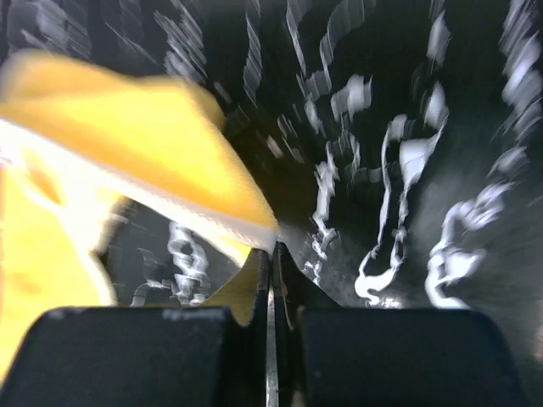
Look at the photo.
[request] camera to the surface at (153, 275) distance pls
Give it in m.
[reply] 0.25m.
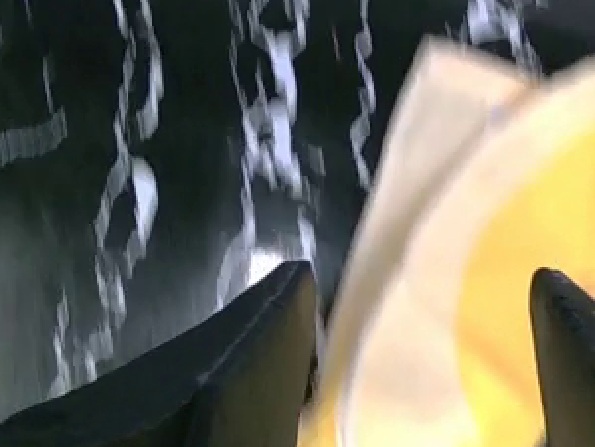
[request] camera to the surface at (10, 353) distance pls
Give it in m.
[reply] 0.32m.
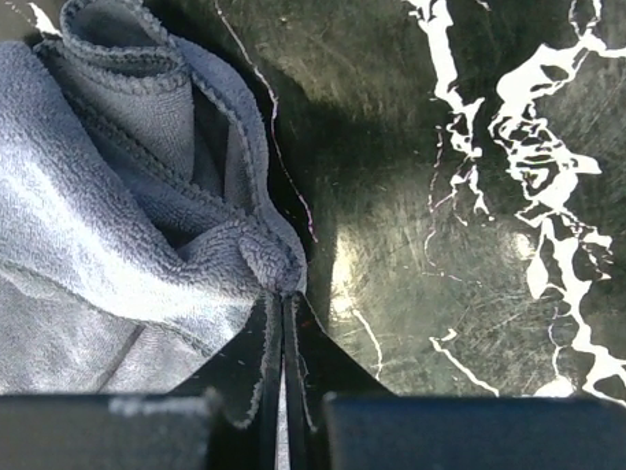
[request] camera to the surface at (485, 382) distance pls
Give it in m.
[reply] 0.21m.
